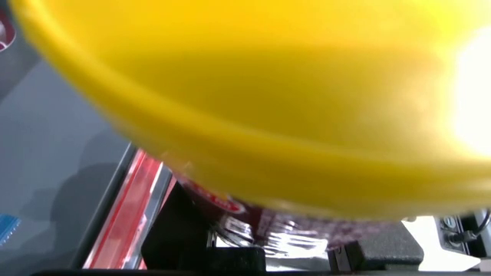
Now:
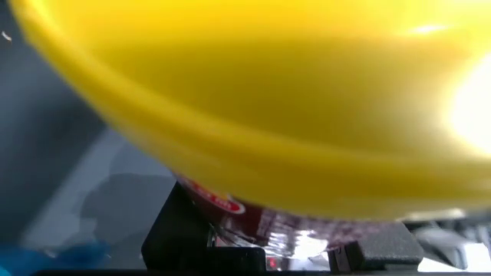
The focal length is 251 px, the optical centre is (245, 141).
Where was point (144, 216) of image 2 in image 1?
[58, 174]
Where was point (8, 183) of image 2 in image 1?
out of view
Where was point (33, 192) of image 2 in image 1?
out of view
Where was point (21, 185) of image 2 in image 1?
out of view
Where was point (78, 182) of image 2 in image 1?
out of view
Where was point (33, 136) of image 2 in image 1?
out of view
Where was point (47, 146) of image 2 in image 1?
out of view
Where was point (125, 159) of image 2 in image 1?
[33, 112]
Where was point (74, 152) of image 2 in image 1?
out of view
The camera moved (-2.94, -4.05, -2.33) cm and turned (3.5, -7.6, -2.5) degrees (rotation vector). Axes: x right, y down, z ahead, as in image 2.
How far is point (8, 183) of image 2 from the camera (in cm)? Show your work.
Match in image 1: out of view, so can't triangulate
Depth ≈ 24.0 cm
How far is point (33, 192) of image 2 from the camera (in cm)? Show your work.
Match in image 1: out of view, so can't triangulate
Depth ≈ 24.0 cm
